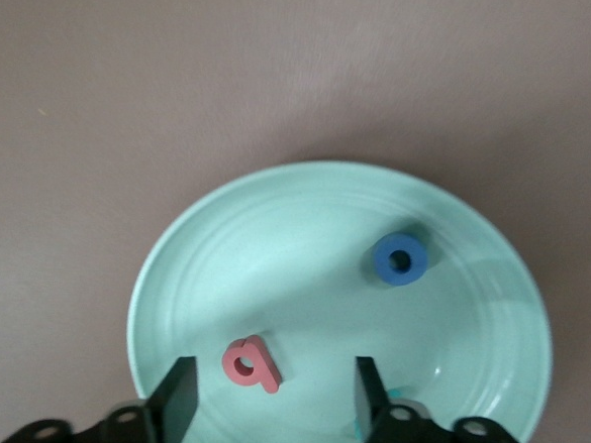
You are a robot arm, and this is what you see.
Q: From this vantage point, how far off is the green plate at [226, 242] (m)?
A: The range from the camera to the green plate at [226, 242] is 0.190 m.
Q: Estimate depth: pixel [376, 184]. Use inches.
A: From the viewpoint of this photo, pixel [376, 184] is 6.5 in away.
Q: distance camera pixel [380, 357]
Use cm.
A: The z-distance from the camera to pixel [380, 357] is 20.1 cm.
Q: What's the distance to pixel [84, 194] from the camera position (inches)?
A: Measured from the camera, pixel [84, 194] is 8.1 in away.
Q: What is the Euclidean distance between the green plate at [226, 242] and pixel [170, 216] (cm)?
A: The real-world distance between the green plate at [226, 242] and pixel [170, 216] is approximately 3.6 cm.
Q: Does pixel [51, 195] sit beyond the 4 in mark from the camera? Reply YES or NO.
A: YES.
